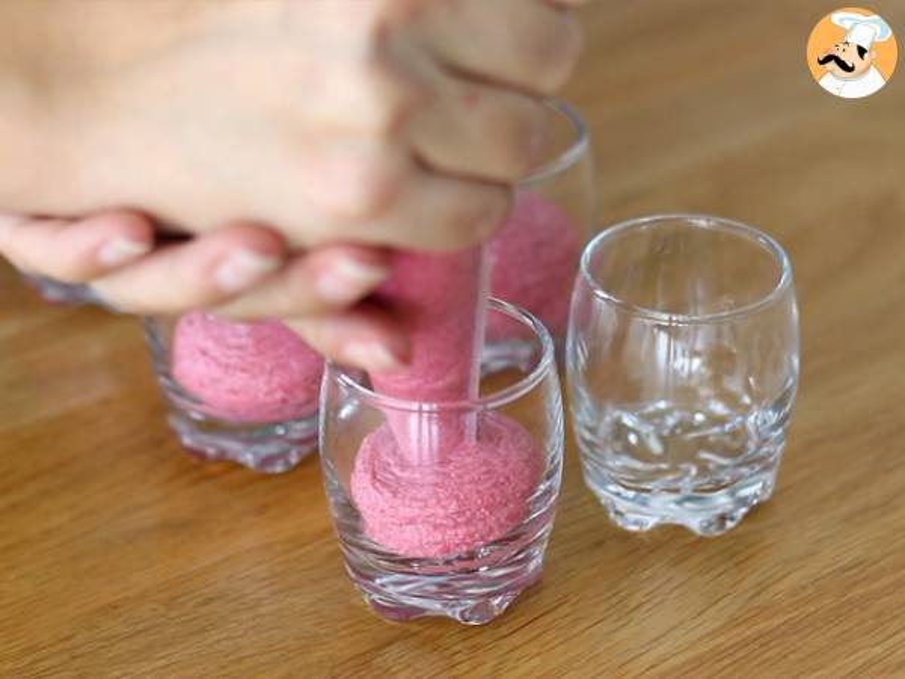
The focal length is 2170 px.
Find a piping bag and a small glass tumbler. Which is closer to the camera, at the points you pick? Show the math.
Piping bag: at (436, 347), depth ~ 47.2 cm
Small glass tumbler: at (681, 368), depth ~ 53.9 cm
Compare the depths: 47.2 < 53.9
Closer to the camera: piping bag
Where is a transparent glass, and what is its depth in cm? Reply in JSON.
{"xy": [447, 485], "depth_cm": 48.9}
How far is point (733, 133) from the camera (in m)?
0.694
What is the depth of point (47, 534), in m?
0.533
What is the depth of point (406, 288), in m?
0.455
